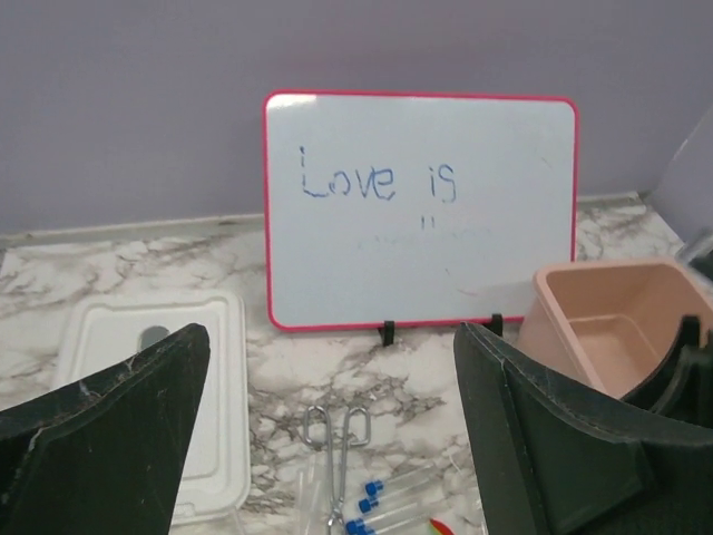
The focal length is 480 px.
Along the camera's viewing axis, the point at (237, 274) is 27.3 inches out.
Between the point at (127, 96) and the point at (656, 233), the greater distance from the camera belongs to the point at (656, 233).
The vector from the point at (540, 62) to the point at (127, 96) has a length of 22.2 inches.
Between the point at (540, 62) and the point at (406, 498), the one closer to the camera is the point at (406, 498).
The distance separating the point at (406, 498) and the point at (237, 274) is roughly 14.7 inches.
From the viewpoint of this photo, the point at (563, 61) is 27.6 inches away.
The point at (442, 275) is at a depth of 25.2 inches.
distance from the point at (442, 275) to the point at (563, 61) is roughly 14.5 inches
